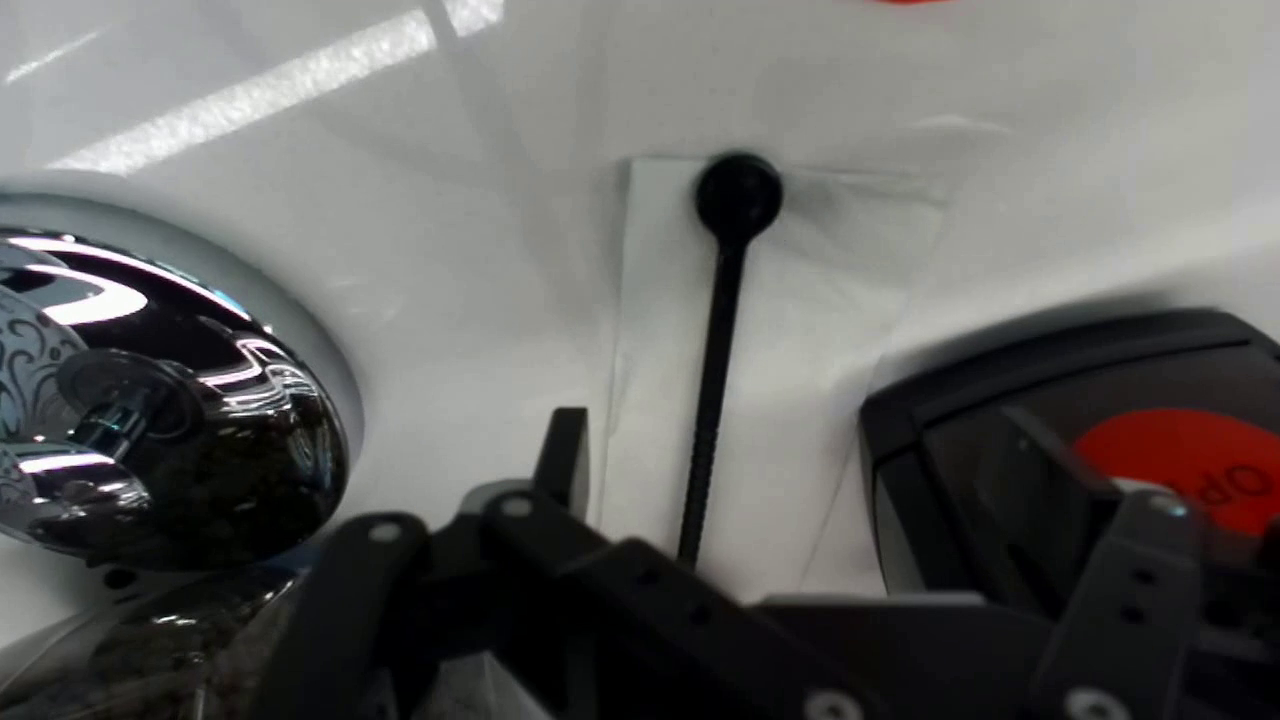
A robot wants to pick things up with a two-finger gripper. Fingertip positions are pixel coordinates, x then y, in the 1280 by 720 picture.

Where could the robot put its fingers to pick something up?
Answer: [[669, 378], [750, 389]]

